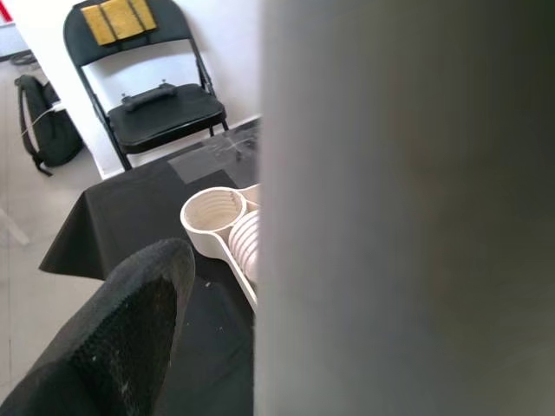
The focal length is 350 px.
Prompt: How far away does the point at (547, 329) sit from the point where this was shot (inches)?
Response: Around 2.2 in

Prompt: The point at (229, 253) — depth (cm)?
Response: Around 28.8 cm

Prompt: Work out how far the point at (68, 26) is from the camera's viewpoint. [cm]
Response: Around 119.6 cm

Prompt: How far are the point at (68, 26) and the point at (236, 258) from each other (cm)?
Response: Around 130.3 cm

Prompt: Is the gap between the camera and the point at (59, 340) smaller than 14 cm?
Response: Yep

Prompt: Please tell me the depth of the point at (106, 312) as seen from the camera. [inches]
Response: Around 2.5 in

